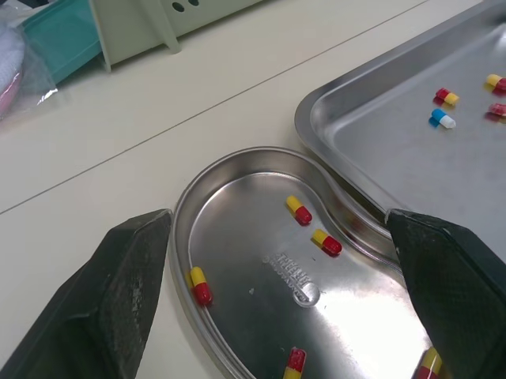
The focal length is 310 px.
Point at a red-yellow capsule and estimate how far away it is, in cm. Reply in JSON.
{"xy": [327, 242], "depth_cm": 19.3}
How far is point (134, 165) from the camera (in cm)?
25.0
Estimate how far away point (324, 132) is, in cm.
23.9
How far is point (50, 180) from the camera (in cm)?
25.3
